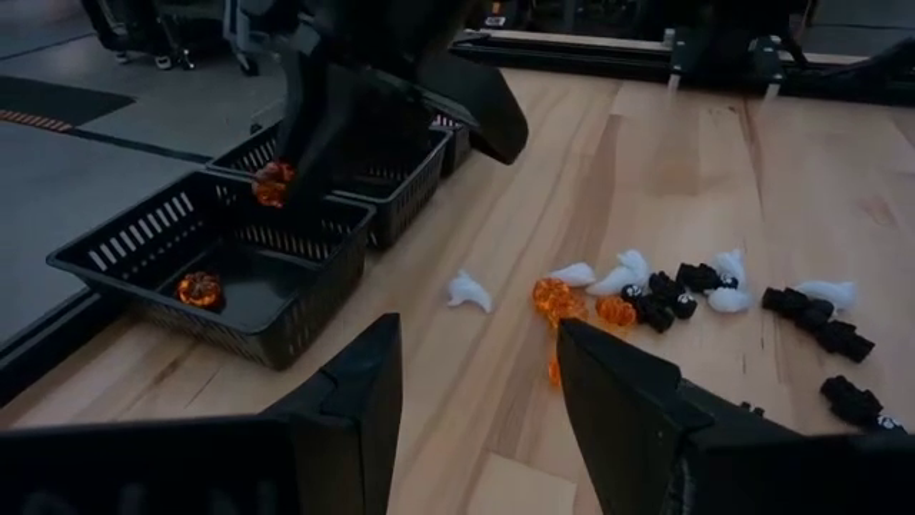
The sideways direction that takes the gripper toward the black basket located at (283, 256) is left.
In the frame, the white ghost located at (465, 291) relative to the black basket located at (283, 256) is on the right.
